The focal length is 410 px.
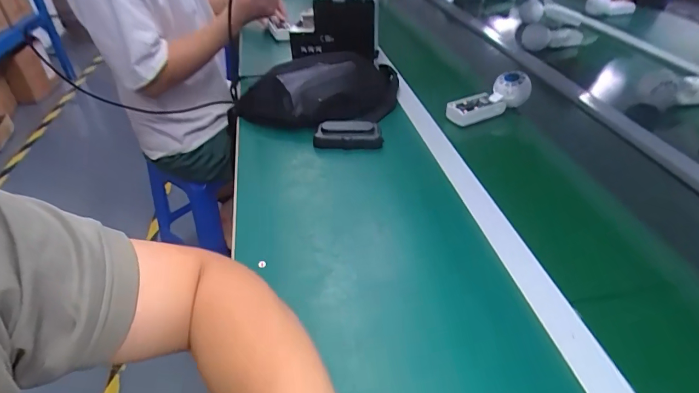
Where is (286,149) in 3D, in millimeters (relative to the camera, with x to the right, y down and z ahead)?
(-104, -77, 668)

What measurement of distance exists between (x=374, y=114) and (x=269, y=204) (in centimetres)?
26.1

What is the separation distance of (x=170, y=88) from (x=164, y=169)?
209 mm

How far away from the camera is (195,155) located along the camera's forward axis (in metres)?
1.00

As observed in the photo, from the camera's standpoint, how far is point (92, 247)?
0.872ft

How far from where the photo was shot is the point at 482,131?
743 millimetres

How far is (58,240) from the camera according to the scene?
25.2 cm

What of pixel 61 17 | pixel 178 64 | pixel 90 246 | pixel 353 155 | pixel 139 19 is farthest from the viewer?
pixel 61 17

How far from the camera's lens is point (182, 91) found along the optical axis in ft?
3.06

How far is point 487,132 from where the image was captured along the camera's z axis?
751 mm

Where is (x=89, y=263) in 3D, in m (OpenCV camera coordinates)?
(-0.165, 0.042, 0.257)

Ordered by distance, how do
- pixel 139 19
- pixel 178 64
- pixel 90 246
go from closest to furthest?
pixel 90 246, pixel 139 19, pixel 178 64

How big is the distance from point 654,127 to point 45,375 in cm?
102.6

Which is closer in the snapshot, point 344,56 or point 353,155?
point 353,155

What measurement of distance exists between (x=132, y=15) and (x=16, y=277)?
64.8 centimetres

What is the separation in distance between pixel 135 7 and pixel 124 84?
0.16m

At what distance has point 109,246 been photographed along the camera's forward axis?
28.0 cm

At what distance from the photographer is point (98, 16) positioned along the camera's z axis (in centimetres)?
74.0

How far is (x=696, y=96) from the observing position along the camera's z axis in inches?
30.64

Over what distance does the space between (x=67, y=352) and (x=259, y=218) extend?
1.837ft

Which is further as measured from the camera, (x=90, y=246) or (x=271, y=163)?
(x=271, y=163)

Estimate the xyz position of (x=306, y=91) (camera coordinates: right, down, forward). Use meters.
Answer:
(-0.077, -0.189, 0.730)

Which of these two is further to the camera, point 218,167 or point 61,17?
point 61,17
